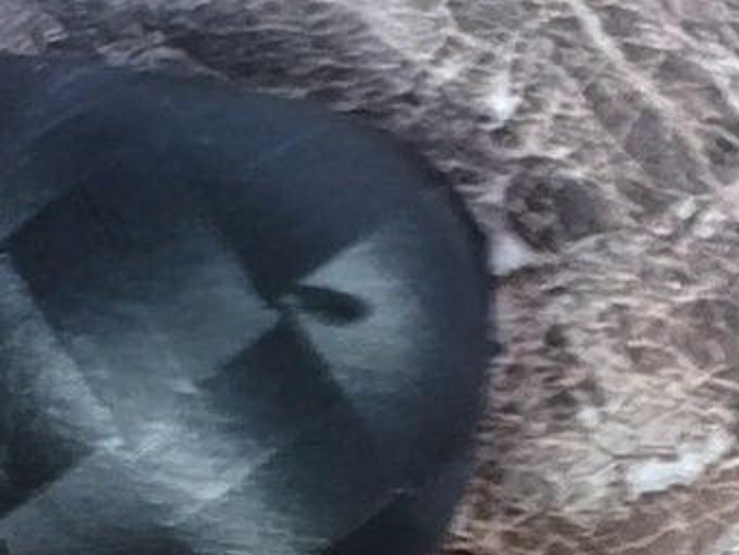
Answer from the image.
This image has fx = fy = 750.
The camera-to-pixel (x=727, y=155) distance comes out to 4 in.
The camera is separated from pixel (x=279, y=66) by 4 in.
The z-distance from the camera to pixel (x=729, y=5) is 4 in.
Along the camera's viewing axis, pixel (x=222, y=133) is 3 in out.
